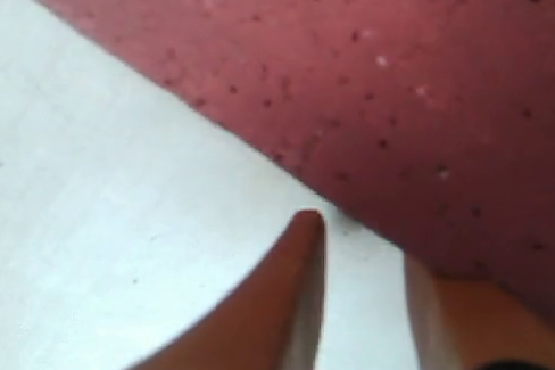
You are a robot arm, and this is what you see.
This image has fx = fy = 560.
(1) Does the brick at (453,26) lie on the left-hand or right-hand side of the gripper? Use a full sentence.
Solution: With the gripper as reference, the brick at (453,26) sits to the right.
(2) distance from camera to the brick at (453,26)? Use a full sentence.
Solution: From the viewpoint of this photo, the brick at (453,26) is 8.1 centimetres away.
